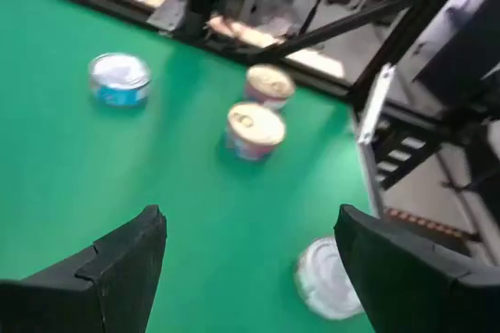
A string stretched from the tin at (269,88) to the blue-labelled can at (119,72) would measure 24 centimetres.
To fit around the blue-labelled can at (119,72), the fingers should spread 8 centimetres.
